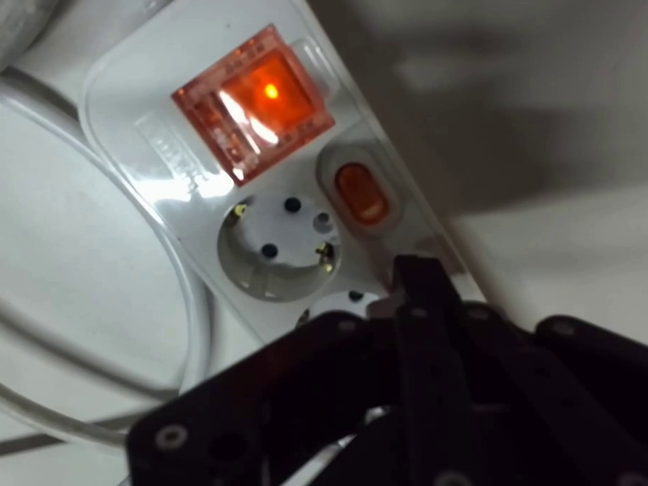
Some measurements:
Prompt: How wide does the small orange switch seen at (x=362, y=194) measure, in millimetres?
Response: I'd say 12 millimetres.

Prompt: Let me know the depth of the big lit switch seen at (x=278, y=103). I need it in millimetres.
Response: Close to 148 millimetres.

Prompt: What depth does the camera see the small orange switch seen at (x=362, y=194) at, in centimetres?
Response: The small orange switch seen at (x=362, y=194) sits about 16.1 centimetres away.

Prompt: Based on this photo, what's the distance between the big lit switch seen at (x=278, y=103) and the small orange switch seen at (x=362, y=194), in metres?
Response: I'd say 0.037 metres.

